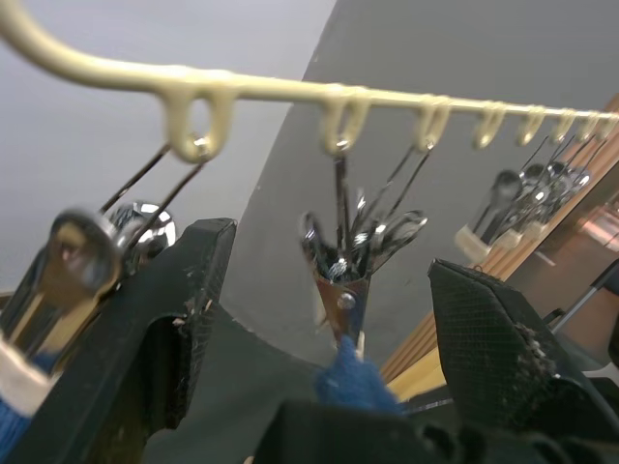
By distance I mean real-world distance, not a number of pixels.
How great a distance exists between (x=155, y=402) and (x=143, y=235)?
37mm

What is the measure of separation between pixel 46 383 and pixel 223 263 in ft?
0.15

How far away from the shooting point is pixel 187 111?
0.08 metres

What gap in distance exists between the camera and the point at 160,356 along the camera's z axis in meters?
0.06

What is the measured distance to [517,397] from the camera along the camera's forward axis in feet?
0.21

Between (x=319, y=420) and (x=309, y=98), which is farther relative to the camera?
(x=309, y=98)

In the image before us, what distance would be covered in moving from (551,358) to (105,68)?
9.9cm

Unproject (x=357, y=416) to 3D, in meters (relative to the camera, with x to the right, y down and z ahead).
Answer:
(0.006, 0.021, 0.044)

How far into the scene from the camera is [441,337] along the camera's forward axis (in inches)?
3.62

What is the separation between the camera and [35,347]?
73mm

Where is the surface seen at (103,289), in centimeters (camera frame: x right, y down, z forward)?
(-3.7, 1.1, 6.9)

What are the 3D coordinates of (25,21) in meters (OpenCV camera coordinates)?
(-0.059, -0.043, 0.078)

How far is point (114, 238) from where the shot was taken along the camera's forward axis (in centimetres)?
7.2

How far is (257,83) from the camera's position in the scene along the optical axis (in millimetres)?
91

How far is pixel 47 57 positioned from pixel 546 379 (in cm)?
11.0

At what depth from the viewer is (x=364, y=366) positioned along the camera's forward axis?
0.13 m

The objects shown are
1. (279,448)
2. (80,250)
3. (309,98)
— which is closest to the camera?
(279,448)

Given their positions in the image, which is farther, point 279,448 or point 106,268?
point 106,268

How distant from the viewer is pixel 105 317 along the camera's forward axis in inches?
2.42

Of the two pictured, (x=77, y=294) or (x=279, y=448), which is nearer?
(x=279, y=448)

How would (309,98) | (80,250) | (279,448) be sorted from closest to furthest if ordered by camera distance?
(279,448)
(80,250)
(309,98)

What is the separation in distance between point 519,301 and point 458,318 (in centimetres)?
1.3
